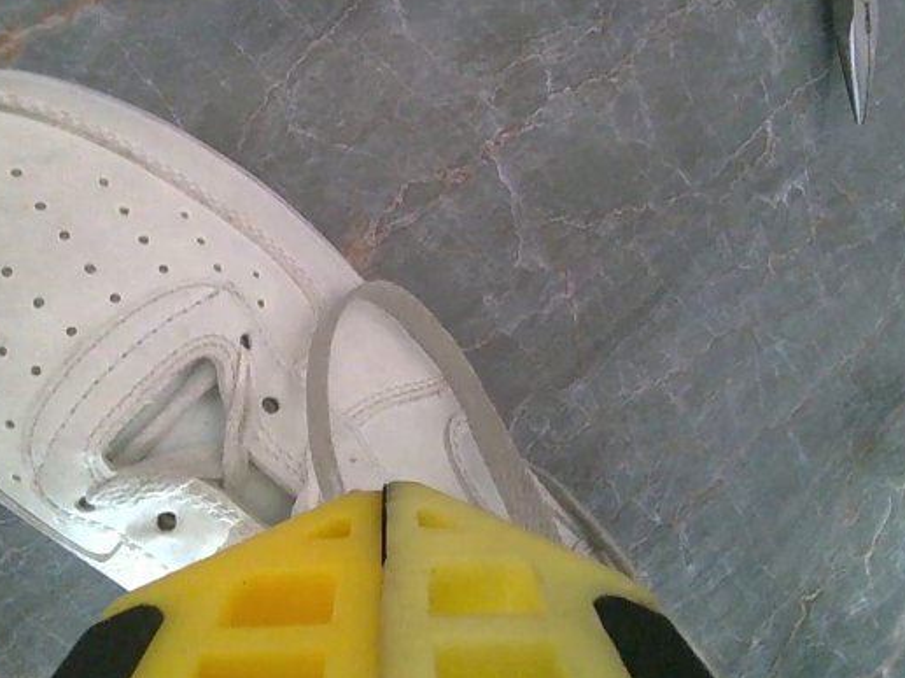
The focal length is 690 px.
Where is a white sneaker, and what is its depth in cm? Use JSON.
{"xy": [88, 309], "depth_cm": 13.1}
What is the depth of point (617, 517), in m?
0.269
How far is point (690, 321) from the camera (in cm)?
28.0
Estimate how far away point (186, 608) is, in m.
0.062
